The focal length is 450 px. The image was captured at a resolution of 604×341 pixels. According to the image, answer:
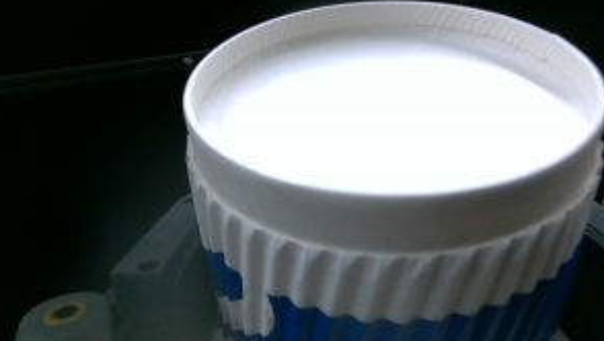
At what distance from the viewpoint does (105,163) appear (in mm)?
1147

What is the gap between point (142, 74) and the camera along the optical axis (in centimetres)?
111.2

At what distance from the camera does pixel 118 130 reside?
1133mm

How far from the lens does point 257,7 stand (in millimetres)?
1178

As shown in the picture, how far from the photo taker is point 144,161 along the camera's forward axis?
1173mm

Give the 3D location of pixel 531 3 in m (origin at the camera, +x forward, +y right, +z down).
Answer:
(1.079, 0.571, -0.419)

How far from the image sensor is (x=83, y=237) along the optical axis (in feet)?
3.886

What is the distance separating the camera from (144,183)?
3.905ft

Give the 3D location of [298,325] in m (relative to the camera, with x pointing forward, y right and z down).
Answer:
(0.060, 0.000, 0.021)

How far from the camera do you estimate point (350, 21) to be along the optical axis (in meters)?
0.091

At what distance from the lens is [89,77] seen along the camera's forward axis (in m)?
1.079

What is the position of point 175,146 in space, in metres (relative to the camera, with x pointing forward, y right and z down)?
(1.187, -0.323, -0.060)
